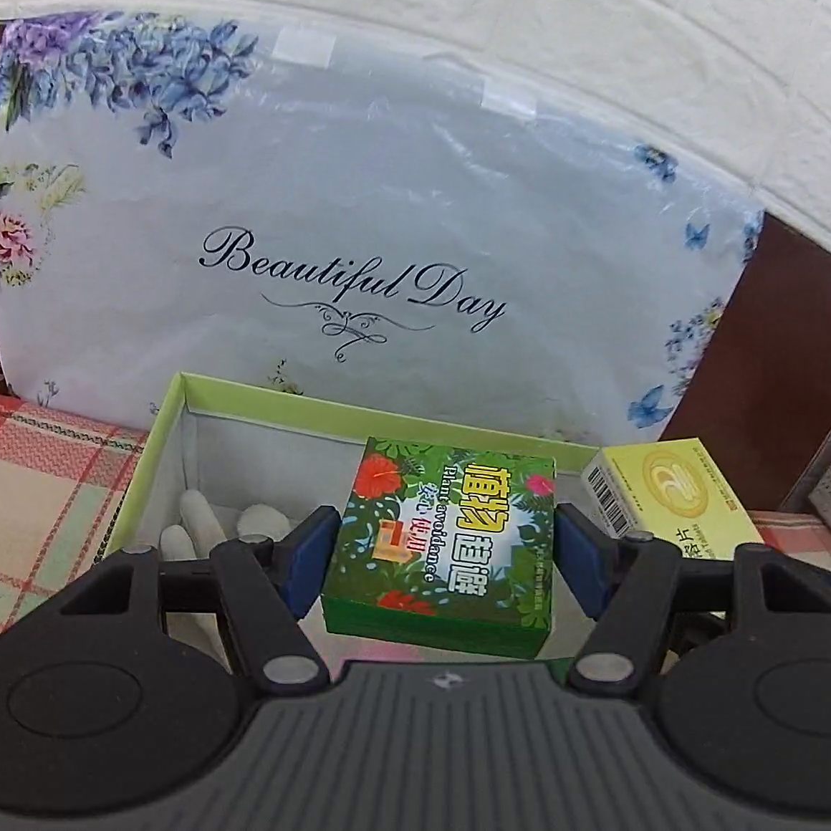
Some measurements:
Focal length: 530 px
Measured across, the small green carton comes to 6 cm.
The actual distance between the yellow medicine box at pixel x=667, y=489 and the small green carton at pixel x=444, y=548 is close to 12 cm.
The camera sees the small green carton at a depth of 13 cm.
